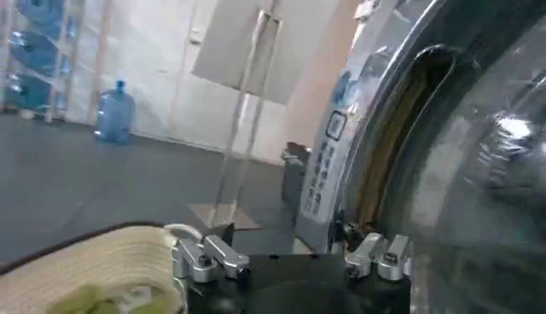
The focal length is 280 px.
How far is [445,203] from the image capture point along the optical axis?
0.191m

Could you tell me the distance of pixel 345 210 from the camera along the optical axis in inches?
8.60
